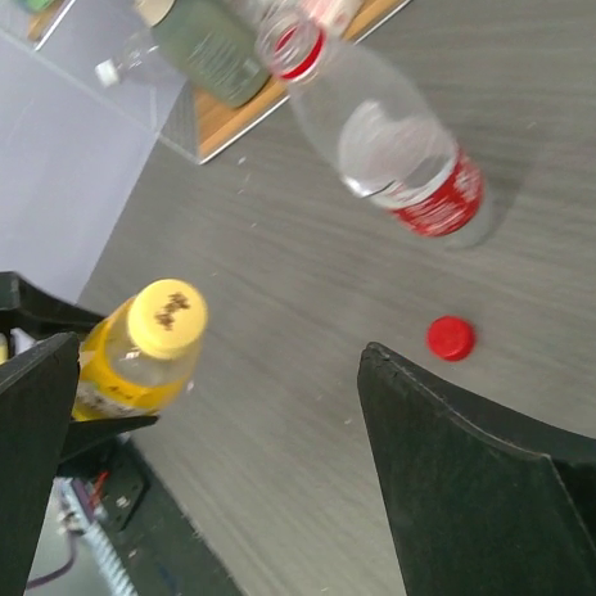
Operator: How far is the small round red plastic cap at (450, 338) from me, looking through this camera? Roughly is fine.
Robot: Its depth is about 35 centimetres.
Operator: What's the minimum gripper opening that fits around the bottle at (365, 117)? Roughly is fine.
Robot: Roughly 6 centimetres.
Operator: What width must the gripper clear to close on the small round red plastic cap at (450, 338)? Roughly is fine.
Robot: My estimate is 3 centimetres.
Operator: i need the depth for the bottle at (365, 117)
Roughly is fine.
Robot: I'd estimate 26 centimetres.
